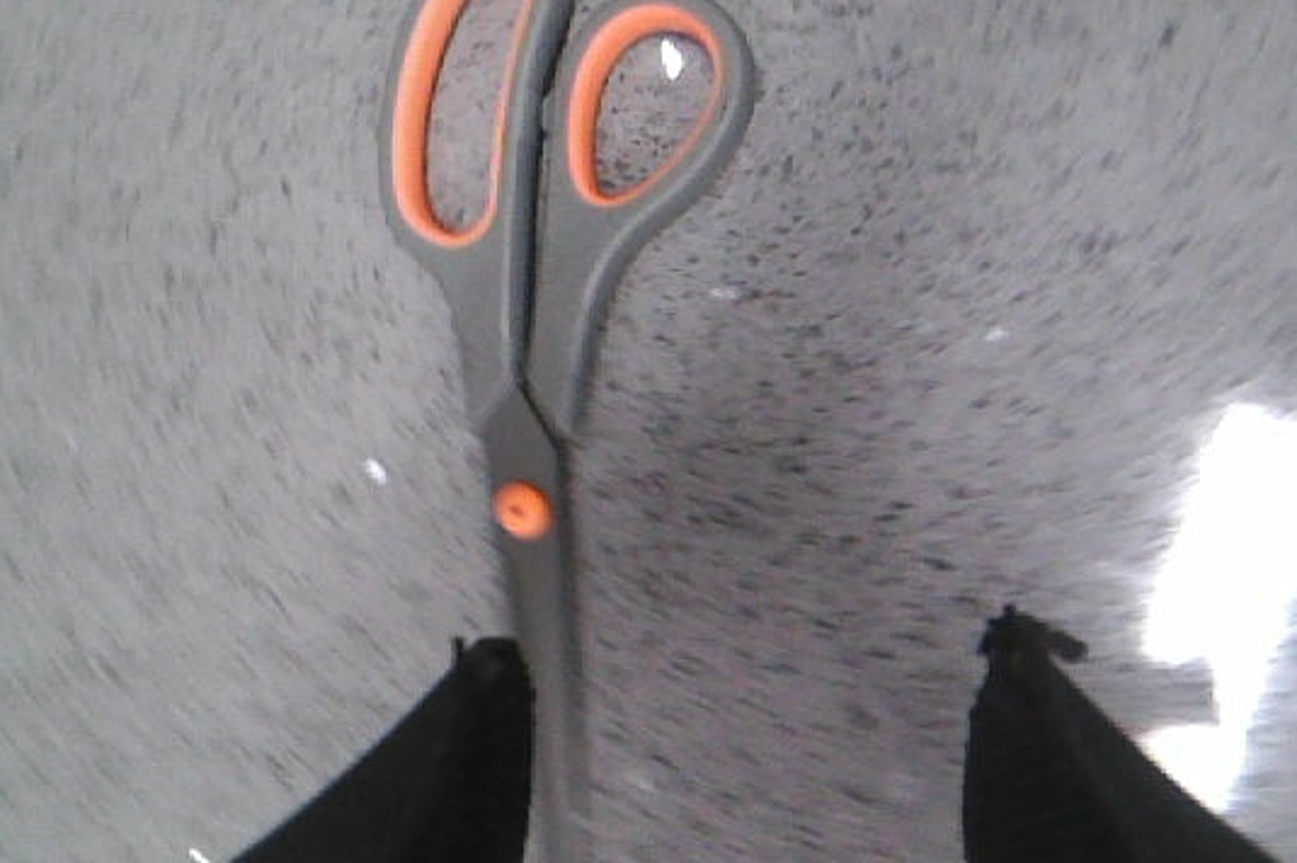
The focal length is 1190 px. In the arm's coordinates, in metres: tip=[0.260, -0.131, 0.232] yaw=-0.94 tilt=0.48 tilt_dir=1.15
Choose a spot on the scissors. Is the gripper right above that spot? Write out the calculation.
Scissors: pixel (529, 277)
Going straight down, the gripper lands at: (885, 597)
Gap right in the picture ≈ -0.075 m
Gap up in the picture ≈ 0.061 m
Picture right, in the arm's axes = (cos(yaw), sin(yaw)) = (cos(-0.94), sin(-0.94)) = (0.590, -0.808)
Picture up, in the arm's axes = (-sin(yaw), cos(yaw)) = (0.808, 0.590)
Move = gap right × picture right + gap up × picture up = -0.075 × (0.590, -0.808) + 0.061 × (0.808, 0.590) = (0.005, 0.097) m
Target = tip + move = (0.260, -0.131) + (0.005, 0.097) = (0.265, -0.034) m
Distance to move = √(0.005² + 0.097²) = 0.097 m
Lined up (within 0.02 m)? 0.097 ≥ 0.02, so no
